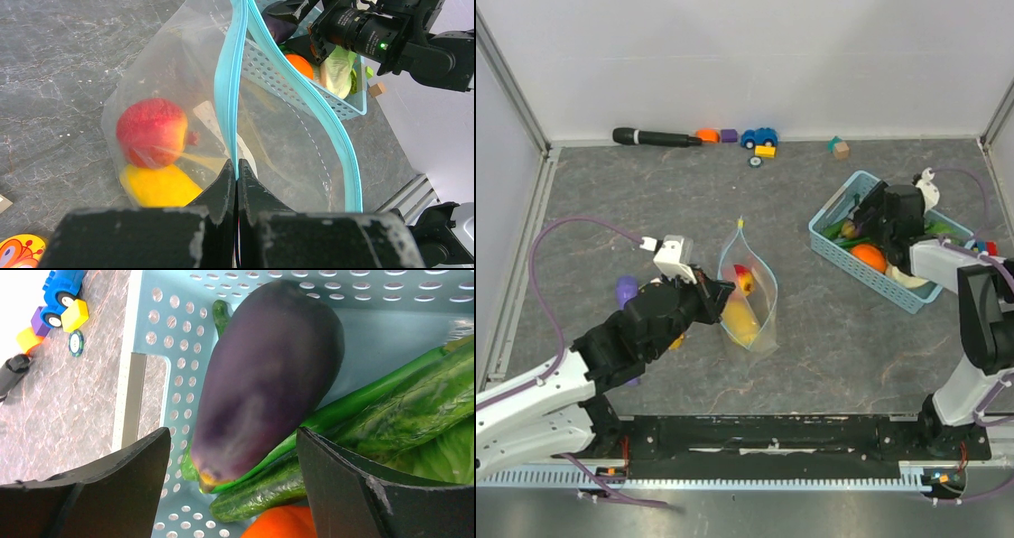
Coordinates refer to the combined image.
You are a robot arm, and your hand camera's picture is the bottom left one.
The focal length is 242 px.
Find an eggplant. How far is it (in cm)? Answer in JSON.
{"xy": [268, 375], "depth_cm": 12.4}
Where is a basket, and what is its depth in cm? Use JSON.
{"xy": [168, 337], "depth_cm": 18.0}
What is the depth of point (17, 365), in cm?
43.0
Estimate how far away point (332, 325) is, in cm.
11.9
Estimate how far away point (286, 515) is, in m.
0.147
